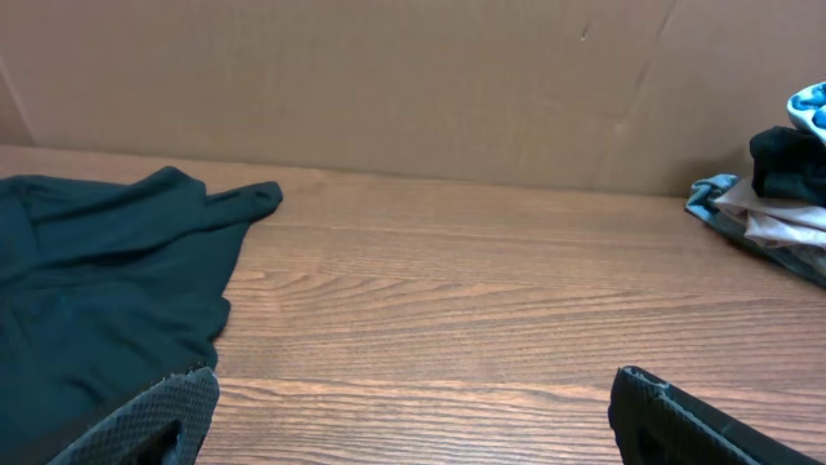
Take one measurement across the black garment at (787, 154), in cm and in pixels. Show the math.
Physical span ≈ 7.9 cm
Edges: (787, 128), (787, 198)
Span in the image = 198 − 128 = 70 px
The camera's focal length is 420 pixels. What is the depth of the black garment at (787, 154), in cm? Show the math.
Depth = focal length × physical span / span in the image = 420 × 7.9 / 70 = 47.4 cm
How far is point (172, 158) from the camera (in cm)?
58.2
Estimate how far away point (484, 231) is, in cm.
50.5
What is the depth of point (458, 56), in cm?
52.3
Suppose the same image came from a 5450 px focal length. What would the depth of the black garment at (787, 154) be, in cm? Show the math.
Depth = focal length × physical span / span in the image = 5450 × 7.9 / 70 = 615.1 cm
